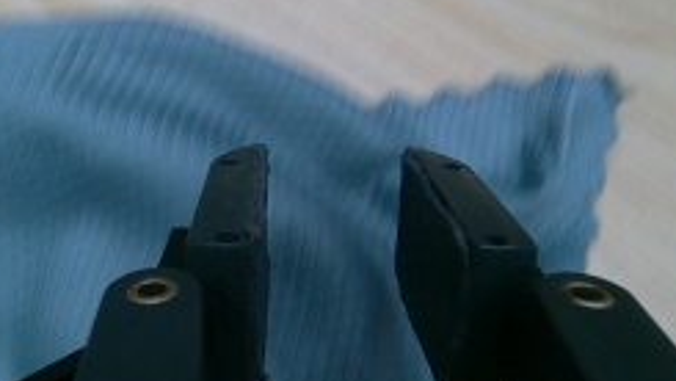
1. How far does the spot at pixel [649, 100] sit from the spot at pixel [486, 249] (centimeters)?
13.6 cm
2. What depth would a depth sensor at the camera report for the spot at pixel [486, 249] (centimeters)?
7.5 cm
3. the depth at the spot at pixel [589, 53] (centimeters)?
18.9 cm
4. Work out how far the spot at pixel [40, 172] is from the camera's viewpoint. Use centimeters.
12.3 cm
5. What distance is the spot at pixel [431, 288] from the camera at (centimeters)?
8.7 cm
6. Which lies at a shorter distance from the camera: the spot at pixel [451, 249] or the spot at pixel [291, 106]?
the spot at pixel [451, 249]
